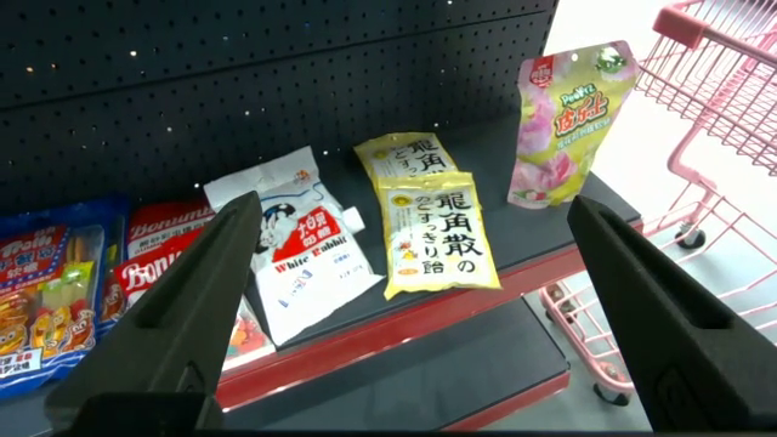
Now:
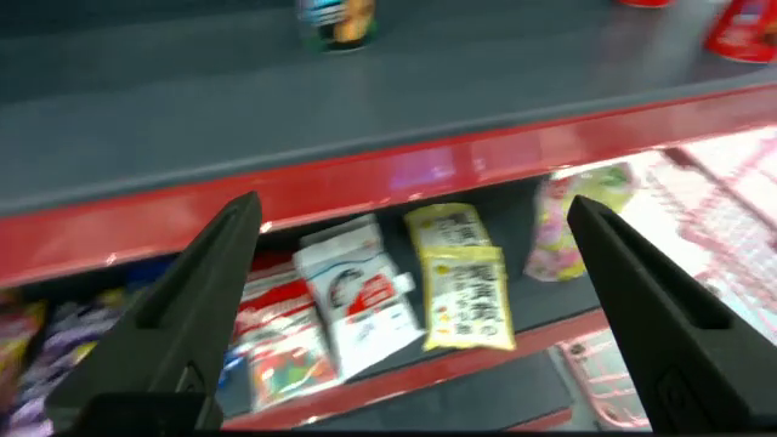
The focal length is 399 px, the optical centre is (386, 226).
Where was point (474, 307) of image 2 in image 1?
[445, 240]
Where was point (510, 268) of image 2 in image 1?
[485, 197]
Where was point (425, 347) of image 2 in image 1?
[386, 295]
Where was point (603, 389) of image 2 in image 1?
[602, 347]
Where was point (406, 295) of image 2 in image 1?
[353, 236]
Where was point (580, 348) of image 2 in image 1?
[571, 306]
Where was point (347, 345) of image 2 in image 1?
[275, 300]
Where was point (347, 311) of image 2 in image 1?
[276, 255]
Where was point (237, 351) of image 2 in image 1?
hidden
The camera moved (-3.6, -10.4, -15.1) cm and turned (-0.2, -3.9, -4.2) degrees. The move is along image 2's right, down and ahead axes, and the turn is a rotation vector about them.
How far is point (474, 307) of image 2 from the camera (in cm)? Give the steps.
Match in image 1: (445, 240)
Lens distortion: small
Without the rotation = (445, 240) rotated by (0.2, 3.9, 4.2) degrees = (472, 244)
Parallax in y = 244 - 307 = -63 px
Pixels from centre = 244 - 226 = 18 px
Depth = (focal length * move down - pixels from centre * move ahead) / parallax = (399 * (-10.4) - 18 * (-15.1)) / (-63) = (-4149.6 - (-271.8)) / (-63) = -3877.8 / (-63) = 61.6 cm
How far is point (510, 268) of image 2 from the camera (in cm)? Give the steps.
Match in image 1: (485, 197)
Lens distortion: small
Without the rotation = (485, 197) rotated by (0.2, 3.9, 4.2) degrees = (516, 203)
Parallax in y = 203 - 268 = -65 px
Pixels from centre = 203 - 226 = -23 px
Depth = (focal length * move down - pixels from centre * move ahead) / parallax = (399 * (-10.4) - (-23) * (-15.1)) / (-65) = (-4149.6 - 347.3) / (-65) = -4496.9 / (-65) = 69.2 cm
